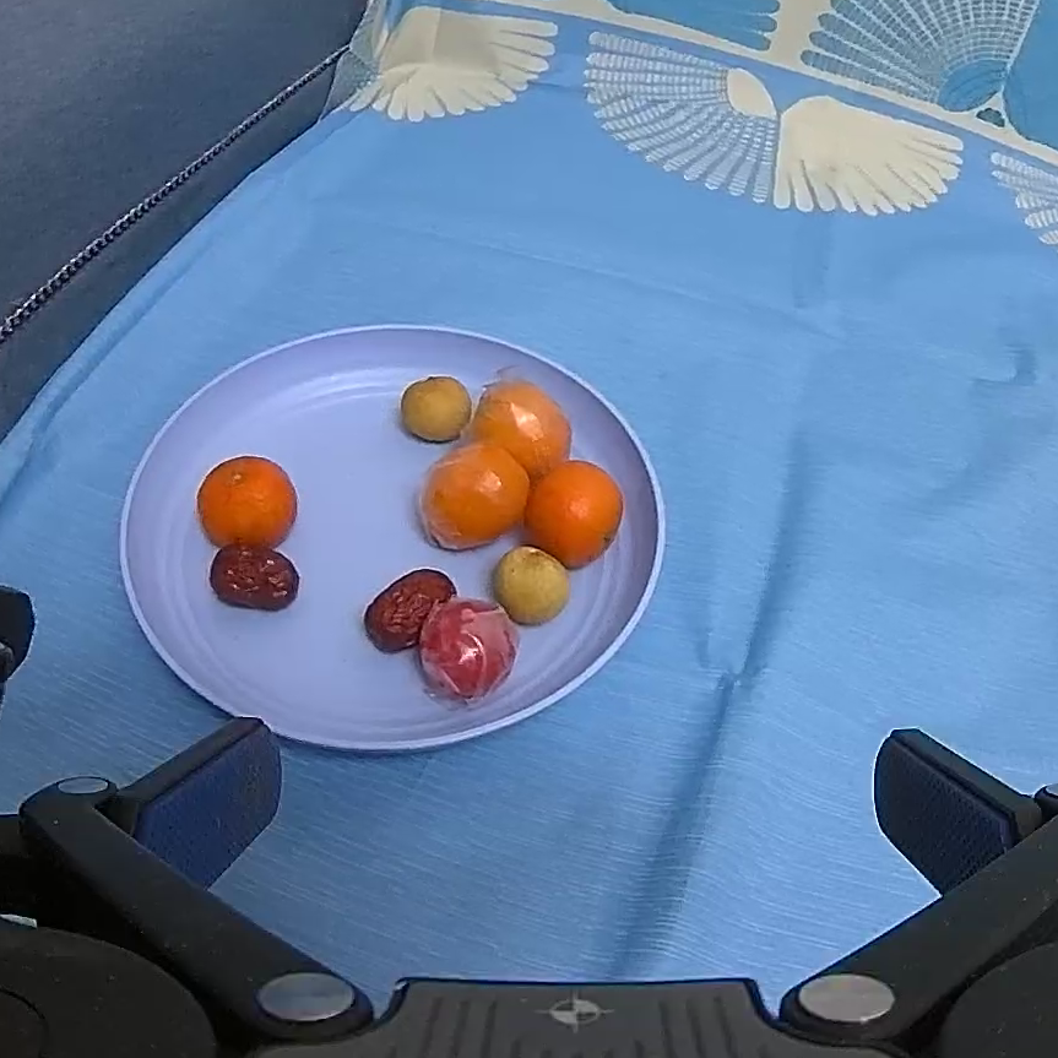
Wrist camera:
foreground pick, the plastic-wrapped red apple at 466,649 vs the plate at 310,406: The plastic-wrapped red apple.
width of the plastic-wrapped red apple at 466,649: 1.2 in.
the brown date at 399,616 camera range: 11.8 in.
